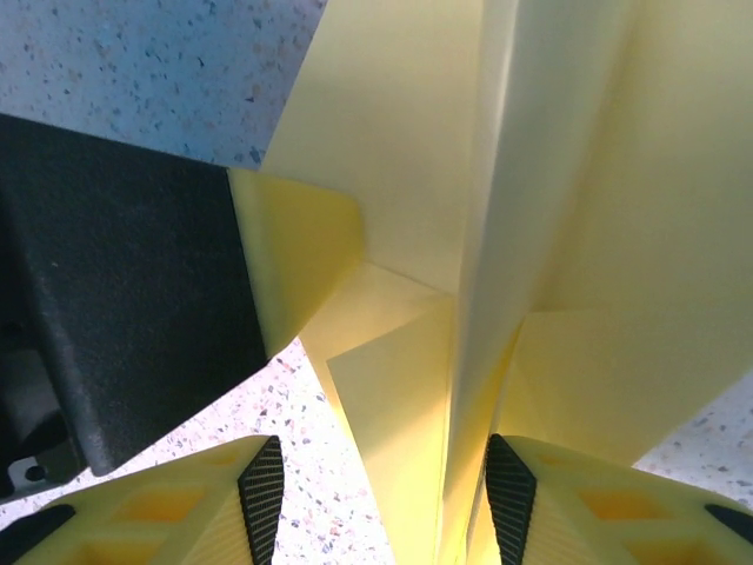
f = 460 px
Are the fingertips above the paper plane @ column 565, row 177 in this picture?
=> No.
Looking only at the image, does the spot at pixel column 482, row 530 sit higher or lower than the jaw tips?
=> Lower.
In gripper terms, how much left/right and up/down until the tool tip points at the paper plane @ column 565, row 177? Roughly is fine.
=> Right 2 inches and up 2 inches.
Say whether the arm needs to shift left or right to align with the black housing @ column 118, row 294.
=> Left.
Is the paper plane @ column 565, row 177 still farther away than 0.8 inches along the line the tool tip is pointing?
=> Yes.
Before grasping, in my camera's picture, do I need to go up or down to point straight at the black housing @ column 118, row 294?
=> Up.
